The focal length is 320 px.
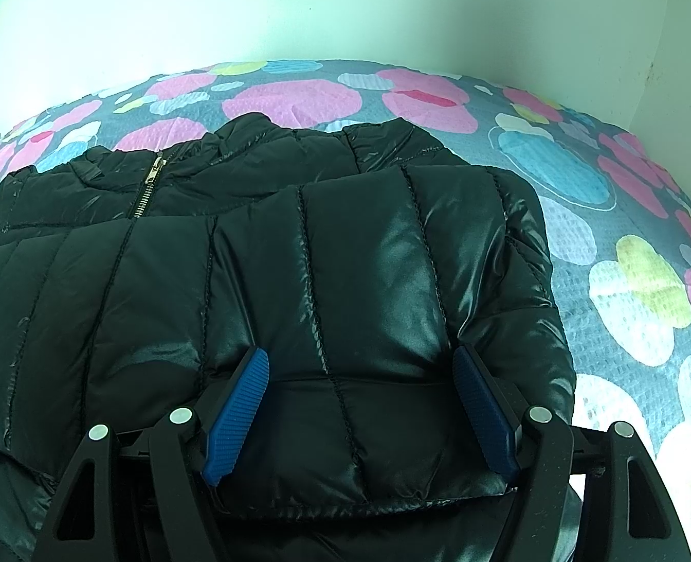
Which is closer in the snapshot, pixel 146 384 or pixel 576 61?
pixel 146 384

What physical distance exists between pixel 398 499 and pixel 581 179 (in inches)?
13.54

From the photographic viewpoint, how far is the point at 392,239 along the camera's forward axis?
0.412ft

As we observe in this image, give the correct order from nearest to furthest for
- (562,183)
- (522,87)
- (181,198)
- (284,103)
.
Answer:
(181,198), (562,183), (284,103), (522,87)

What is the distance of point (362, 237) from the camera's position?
0.127 metres

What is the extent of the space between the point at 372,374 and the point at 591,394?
0.113 meters

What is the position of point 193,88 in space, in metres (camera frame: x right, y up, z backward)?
(-0.214, 0.262, -0.339)

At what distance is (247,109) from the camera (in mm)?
281

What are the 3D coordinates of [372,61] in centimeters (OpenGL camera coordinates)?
(4.1, 37.4, -44.4)

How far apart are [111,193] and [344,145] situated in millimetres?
158

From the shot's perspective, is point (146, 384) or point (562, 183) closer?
point (146, 384)

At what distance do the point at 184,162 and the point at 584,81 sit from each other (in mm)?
771

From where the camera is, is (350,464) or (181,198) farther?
(181,198)

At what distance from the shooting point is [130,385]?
9.3 centimetres

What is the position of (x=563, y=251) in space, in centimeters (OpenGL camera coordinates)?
(14.9, 1.9, -17.9)

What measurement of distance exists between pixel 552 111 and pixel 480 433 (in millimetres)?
590

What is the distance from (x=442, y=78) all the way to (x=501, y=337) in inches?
18.72

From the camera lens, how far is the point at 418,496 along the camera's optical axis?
0.078 m

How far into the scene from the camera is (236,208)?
0.147 metres

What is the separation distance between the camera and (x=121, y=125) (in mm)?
270

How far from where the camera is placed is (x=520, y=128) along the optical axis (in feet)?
1.052

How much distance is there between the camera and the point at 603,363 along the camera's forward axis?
124 mm

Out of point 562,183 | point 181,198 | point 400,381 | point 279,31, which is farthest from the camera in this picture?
point 279,31
